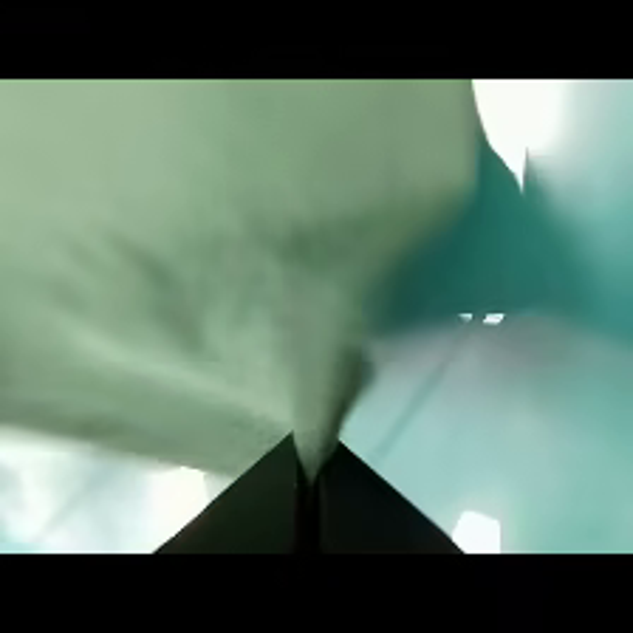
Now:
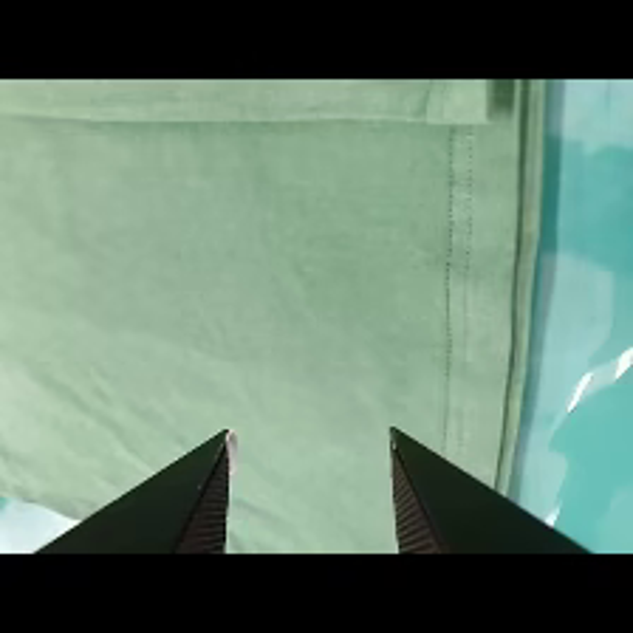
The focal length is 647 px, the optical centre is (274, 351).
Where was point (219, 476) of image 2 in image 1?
on the gripper
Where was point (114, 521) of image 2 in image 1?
on the gripper
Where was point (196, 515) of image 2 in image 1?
on the gripper
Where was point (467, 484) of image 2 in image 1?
on the gripper
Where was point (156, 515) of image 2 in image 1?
on the gripper
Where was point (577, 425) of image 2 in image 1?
out of view
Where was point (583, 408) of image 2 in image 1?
out of view
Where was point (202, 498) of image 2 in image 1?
on the gripper
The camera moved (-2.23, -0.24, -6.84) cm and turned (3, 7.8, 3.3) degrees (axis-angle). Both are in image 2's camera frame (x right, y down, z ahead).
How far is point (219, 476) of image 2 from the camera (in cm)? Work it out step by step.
Same point in image 1: it moves with the camera, so can't triangulate
Estimated depth ≈ 14.8 cm
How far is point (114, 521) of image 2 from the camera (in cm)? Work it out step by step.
Same point in image 1: it moves with the camera, so can't triangulate
Estimated depth ≈ 11.5 cm
